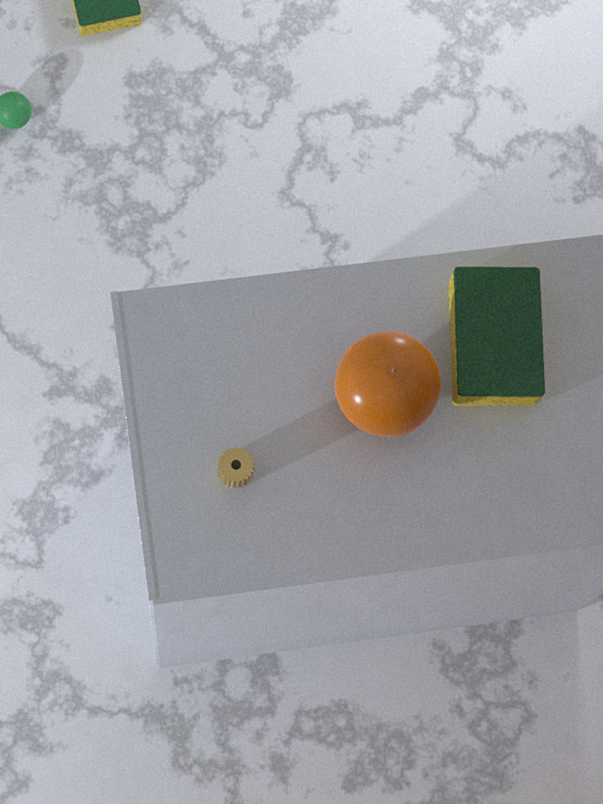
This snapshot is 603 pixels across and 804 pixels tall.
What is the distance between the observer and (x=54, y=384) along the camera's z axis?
6.430ft

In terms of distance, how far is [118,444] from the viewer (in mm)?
1949

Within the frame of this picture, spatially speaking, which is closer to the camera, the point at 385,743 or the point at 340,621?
the point at 340,621

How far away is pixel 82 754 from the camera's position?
73.64 inches

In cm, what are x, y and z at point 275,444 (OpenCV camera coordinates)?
(-2.1, 3.4, 149.6)

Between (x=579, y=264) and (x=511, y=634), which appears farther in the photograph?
(x=511, y=634)

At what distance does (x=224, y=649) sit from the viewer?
1.819 m

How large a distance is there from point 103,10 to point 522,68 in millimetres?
460

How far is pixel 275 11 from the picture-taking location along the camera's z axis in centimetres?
207.7

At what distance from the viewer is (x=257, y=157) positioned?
2.034m

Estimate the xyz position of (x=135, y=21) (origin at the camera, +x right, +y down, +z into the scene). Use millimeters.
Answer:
(-179, -411, 2051)

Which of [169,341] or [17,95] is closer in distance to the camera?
[169,341]

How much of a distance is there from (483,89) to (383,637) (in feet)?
1.999

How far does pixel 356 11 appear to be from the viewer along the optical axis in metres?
2.083

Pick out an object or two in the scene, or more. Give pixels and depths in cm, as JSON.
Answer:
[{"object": "ball", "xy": [14, 110], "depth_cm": 199.0}]

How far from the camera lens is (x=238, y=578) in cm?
146.9

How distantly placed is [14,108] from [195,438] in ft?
2.093

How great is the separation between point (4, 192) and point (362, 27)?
431 mm
